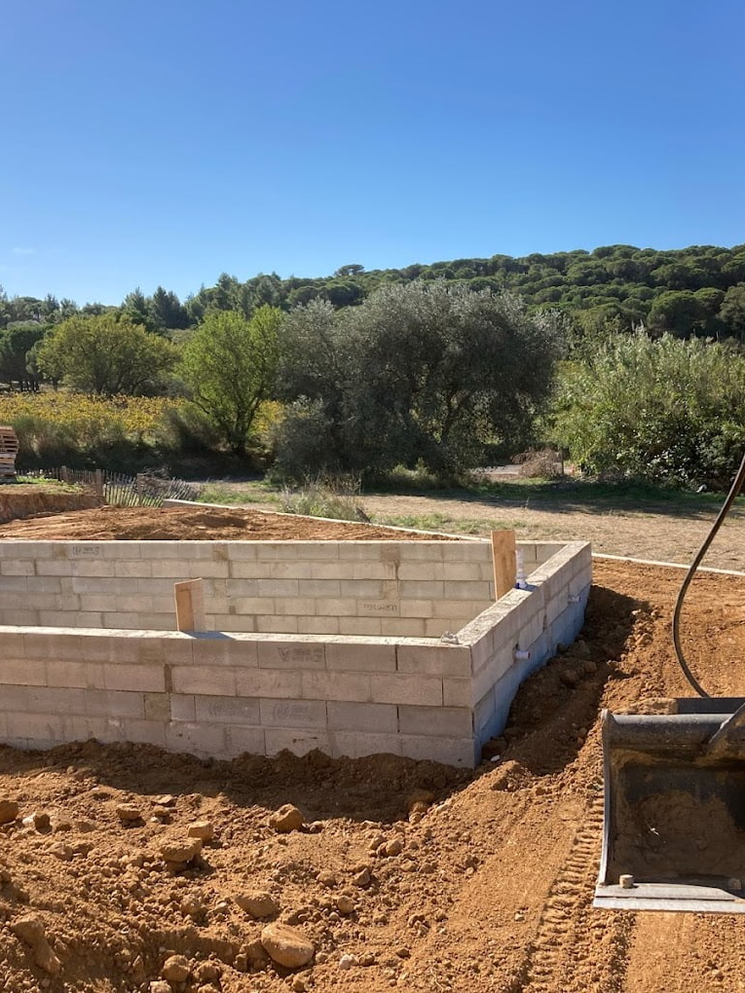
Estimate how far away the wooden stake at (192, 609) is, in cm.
634.4
